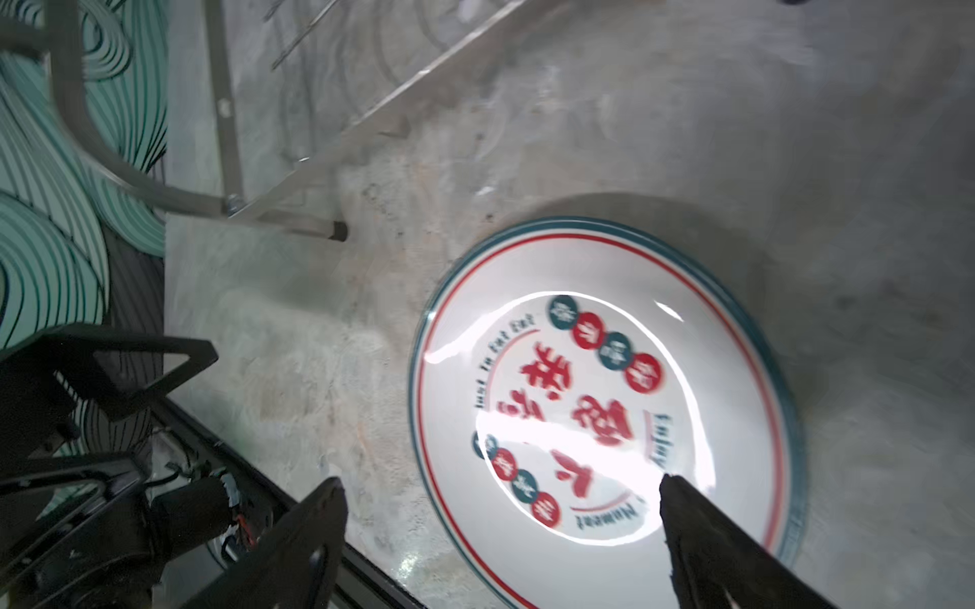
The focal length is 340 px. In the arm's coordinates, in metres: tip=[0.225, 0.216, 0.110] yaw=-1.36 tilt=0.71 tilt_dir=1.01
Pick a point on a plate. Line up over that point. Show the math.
Plate: pixel (607, 400)
Going straight down, the gripper lands at: (600, 400)
Gap right in the image: about 0.003 m
Gap up in the image: about 0.000 m
Image right, in the arm's axes = (cos(yaw), sin(yaw)) = (cos(-1.36), sin(-1.36)) = (0.209, -0.978)
Image up, in the arm's axes = (-sin(yaw), cos(yaw)) = (0.978, 0.209)
Move = gap right * image right + gap up * image up = 0.003 * (0.209, -0.978) + 0.000 * (0.978, 0.209) = (0.001, -0.003) m
New position = tip + move = (0.225, 0.216) + (0.001, -0.003) = (0.226, 0.213) m
Length of the move = sqrt(0.001^2 + (-0.003)^2) = 0.003 m
Lined up to begin with (within 0.02 m)? 0.003 < 0.02, so yes
